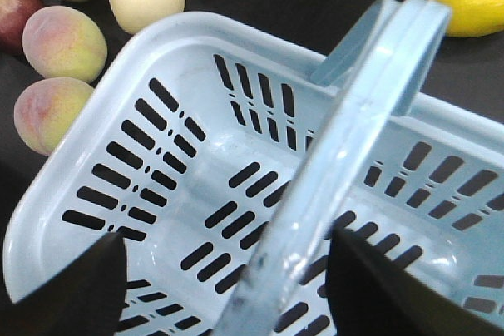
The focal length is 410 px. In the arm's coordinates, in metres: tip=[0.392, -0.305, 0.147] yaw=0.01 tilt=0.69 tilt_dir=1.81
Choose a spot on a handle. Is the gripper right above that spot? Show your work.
Handle: pixel (338, 165)
Spot straight below the gripper: (273, 272)
Offset right in the image ≈ 0.031 m
Offset up in the image ≈ 0.023 m
Image right, in the arm's axes = (cos(yaw), sin(yaw)) = (cos(0.01), sin(0.01)) = (1.000, 0.010)
Image up, in the arm's axes = (-sin(yaw), cos(yaw)) = (-0.010, 1.000)
Move = offset right × image right + offset up × image up = 0.031 × (1.000, 0.010) + 0.023 × (-0.010, 1.000) = (0.031, 0.023) m
New position = tip + move = (0.392, -0.305) + (0.031, 0.023) = (0.423, -0.282) m
Distance to move = √(0.031² + 0.023²) = 0.039 m
Lined up (within 0.02 m)? 0.039 ≥ 0.02, so no
